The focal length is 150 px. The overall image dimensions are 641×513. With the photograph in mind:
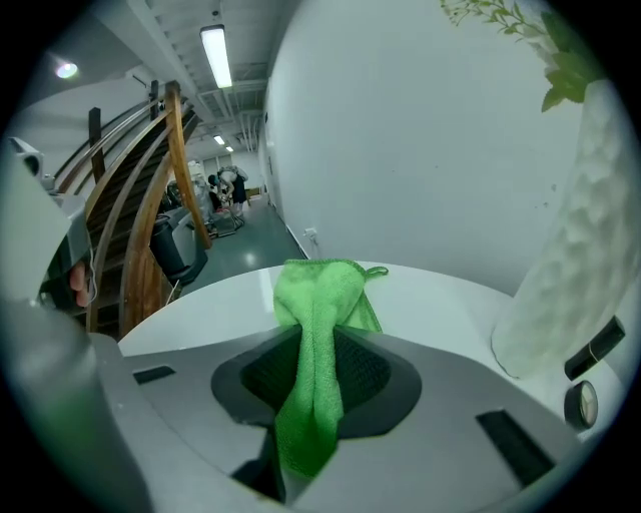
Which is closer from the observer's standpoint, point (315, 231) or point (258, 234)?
point (315, 231)

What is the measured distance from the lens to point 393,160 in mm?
315

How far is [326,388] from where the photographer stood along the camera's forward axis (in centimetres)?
9.0

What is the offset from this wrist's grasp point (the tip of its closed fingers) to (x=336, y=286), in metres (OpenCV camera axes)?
(0.019, -0.028, 0.014)

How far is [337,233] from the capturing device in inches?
28.08

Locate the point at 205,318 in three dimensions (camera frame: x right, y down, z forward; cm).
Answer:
(-12.0, 6.5, 12.9)

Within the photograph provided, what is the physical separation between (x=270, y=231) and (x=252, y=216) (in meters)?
1.128

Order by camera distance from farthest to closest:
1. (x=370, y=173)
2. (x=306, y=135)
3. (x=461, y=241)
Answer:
(x=306, y=135)
(x=370, y=173)
(x=461, y=241)

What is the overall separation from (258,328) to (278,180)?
2.098 metres

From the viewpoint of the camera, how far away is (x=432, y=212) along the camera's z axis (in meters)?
0.264

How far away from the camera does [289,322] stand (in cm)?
11.8

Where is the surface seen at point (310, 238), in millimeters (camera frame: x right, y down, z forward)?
(-70, -117, 1059)

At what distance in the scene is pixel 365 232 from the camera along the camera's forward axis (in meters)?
0.506

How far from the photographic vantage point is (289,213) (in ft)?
5.610

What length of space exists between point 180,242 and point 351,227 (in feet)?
5.427

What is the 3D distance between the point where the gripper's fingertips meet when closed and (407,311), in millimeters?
89

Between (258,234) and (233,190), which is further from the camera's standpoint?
(233,190)

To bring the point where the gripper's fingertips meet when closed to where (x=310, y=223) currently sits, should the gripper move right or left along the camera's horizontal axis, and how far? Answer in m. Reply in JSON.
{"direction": "left", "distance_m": 0.064}

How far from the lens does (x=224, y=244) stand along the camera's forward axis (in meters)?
2.000

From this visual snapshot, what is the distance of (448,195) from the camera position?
0.221 meters

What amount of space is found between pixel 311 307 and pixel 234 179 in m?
3.508

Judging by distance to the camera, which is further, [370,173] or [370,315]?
[370,173]

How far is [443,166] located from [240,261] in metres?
1.814

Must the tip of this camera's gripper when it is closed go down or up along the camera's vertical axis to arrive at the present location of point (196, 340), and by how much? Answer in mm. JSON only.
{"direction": "down", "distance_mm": 27}

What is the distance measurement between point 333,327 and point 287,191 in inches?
65.04

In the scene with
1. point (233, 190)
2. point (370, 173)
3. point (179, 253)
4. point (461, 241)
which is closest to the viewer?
point (461, 241)

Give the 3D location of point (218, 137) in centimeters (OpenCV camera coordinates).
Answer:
(-241.3, -278.8, 263.0)
